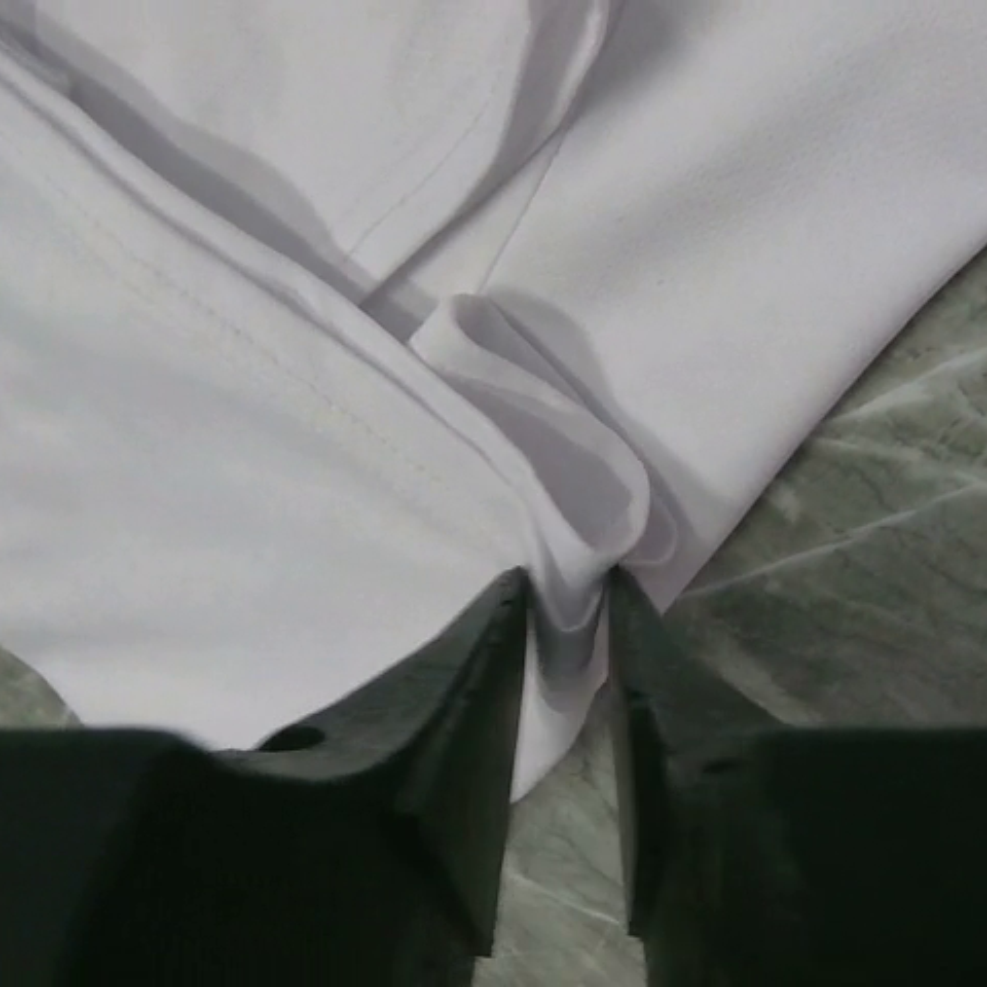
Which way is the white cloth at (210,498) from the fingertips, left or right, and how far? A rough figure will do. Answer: About 9 cm left.
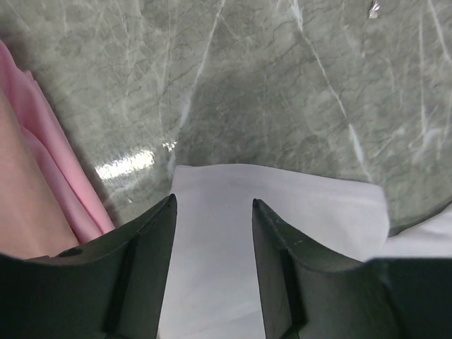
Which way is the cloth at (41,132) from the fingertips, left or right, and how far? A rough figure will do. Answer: About 11 cm left.
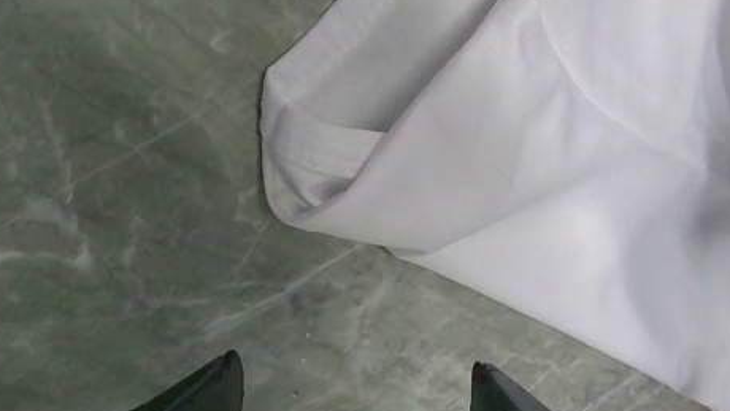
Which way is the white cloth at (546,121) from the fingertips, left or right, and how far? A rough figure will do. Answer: About 6 cm right.
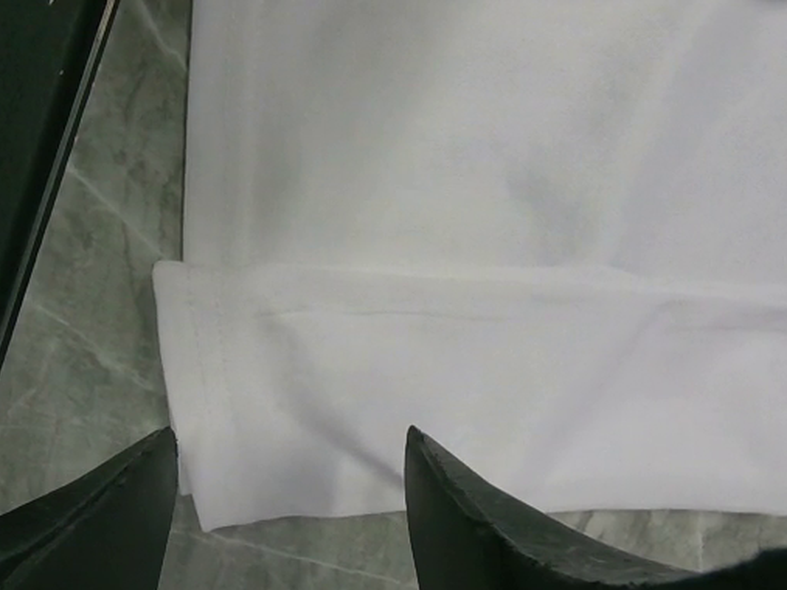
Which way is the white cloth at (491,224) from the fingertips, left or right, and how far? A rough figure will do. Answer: About 6 cm right.
